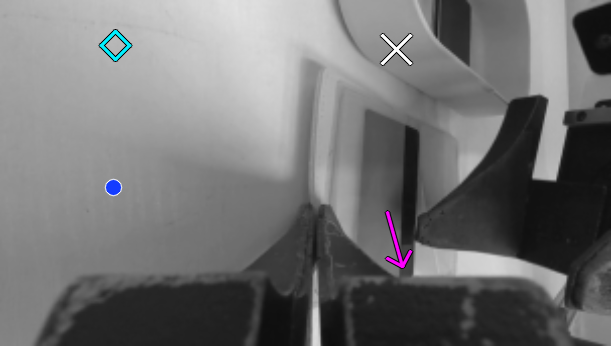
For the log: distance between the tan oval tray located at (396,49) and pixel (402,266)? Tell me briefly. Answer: Roughly 4.6 in.
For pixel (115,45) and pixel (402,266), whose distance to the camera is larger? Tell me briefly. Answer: That would be pixel (402,266).
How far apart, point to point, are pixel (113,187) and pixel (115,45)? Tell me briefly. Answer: Estimated: 1.7 in.
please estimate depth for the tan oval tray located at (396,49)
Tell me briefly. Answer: 6.6 in or so.
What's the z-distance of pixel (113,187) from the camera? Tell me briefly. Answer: It's about 4.1 in away.
